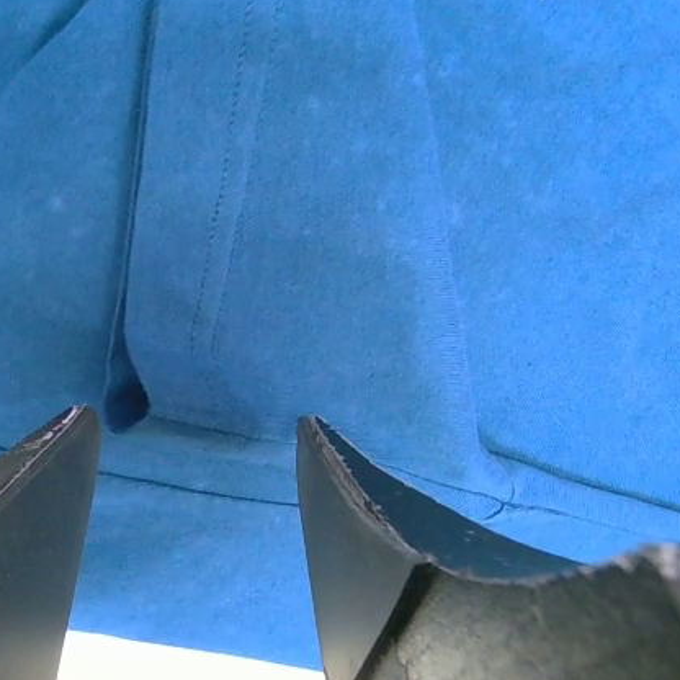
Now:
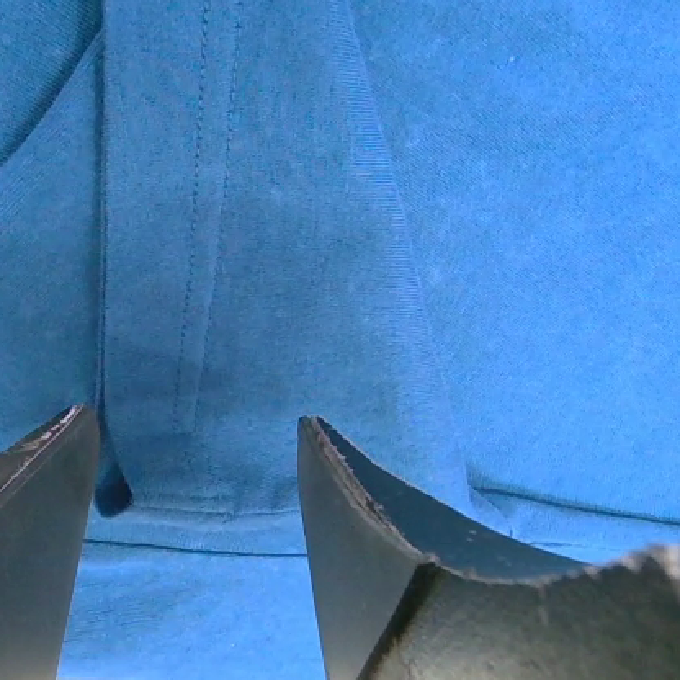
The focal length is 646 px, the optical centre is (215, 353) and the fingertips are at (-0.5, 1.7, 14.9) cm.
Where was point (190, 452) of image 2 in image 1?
[207, 371]
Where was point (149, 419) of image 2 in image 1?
[168, 332]
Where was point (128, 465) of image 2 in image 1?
[146, 374]
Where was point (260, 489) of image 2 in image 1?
[274, 418]
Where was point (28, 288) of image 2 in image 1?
[61, 176]
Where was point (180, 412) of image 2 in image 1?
[198, 330]
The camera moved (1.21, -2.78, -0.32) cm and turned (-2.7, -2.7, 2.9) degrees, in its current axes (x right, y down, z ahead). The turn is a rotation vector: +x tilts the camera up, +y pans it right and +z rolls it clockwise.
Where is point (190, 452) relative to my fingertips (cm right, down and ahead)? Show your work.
In image 1: (207, 371)
Lens distortion: small
Without the rotation = (207, 371) rotated by (2.7, 2.7, -2.9) degrees = (238, 340)
Parallax in y = 340 - 452 = -112 px
Pixels from centre = 340 - 353 = -13 px
Depth = (focal length * move down - pixels from centre * move ahead) / parallax = (646 * (-2.78) - (-13) * (-0.32)) / (-112) = (-1795.88 - 4.16) / (-112) = -1800.04 / (-112) = 16.1 cm
Right of the camera = (x - centre x) * depth / focal length = (190 - 215) * 16.1 / 646 = -0.6 cm
Down from the camera = (y - centre y) * depth / focal length = (452 - 353) * 16.1 / 646 = 2.5 cm
Offset = (right, down, depth) - fingertips = (-0.6, 2.5, 16.1) - (-0.5, 1.7, 14.9) = (-0.1, 0.8, 1.2) cm
Would closing now pinch that exact spot? maybe
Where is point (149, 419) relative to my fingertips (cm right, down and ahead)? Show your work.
In image 1: (168, 332)
Lens distortion: small
Without the rotation = (168, 332) rotated by (2.7, 2.7, -2.9) degrees = (197, 303)
Parallax in y = 303 - 419 = -116 px
Pixels from centre = 303 - 353 = -50 px
Depth = (focal length * move down - pixels from centre * move ahead) / parallax = (646 * (-2.78) - (-50) * (-0.32)) / (-116) = (-1795.88 - 16) / (-116) = -1811.88 / (-116) = 15.6 cm
Right of the camera = (x - centre x) * depth / focal length = (149 - 215) * 15.6 / 646 = -1.6 cm
Down from the camera = (y - centre y) * depth / focal length = (419 - 353) * 15.6 / 646 = 1.6 cm
Offset = (right, down, depth) - fingertips = (-1.6, 1.6, 15.6) - (-0.5, 1.7, 14.9) = (-1.1, -0.1, 0.7) cm
Would closing now pinch that exact spot? maybe
